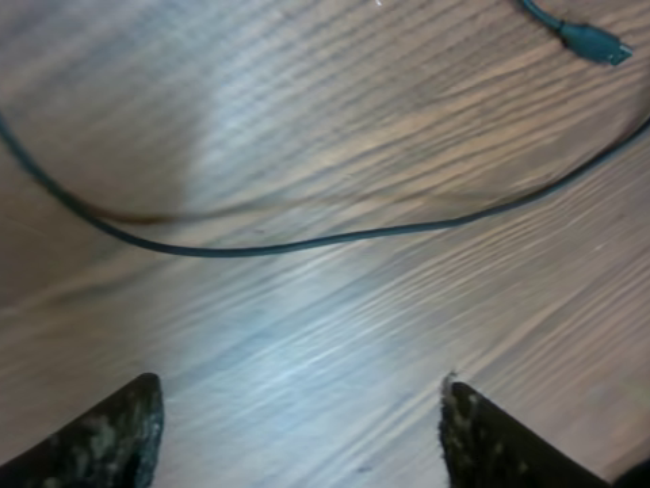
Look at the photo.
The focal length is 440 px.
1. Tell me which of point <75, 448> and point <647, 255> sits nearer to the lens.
point <75, 448>
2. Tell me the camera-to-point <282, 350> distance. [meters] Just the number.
0.24
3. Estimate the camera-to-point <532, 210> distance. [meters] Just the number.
0.28
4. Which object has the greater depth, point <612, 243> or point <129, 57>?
point <612, 243>
